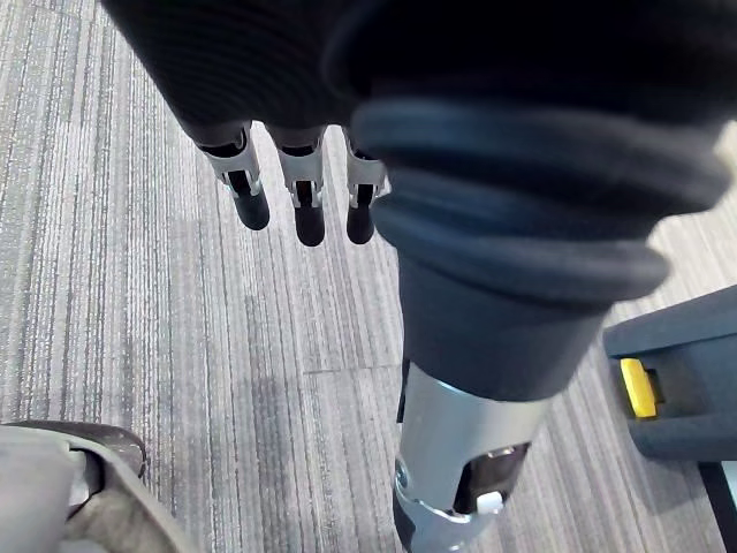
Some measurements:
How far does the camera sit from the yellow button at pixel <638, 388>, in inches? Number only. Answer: 25.5
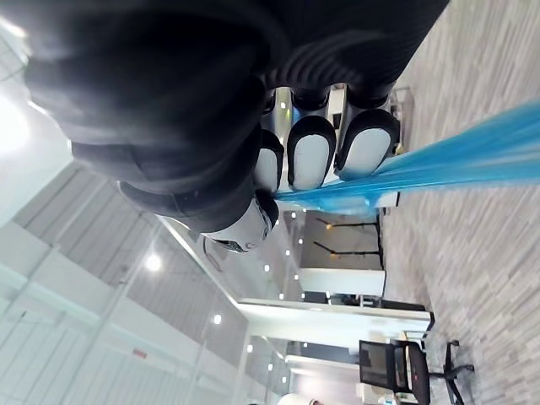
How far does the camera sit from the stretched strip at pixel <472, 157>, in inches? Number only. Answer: 2.5
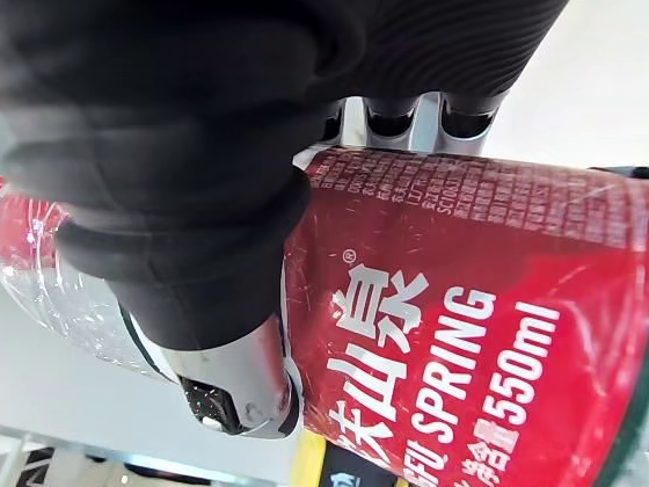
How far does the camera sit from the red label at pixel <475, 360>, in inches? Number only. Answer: 2.6
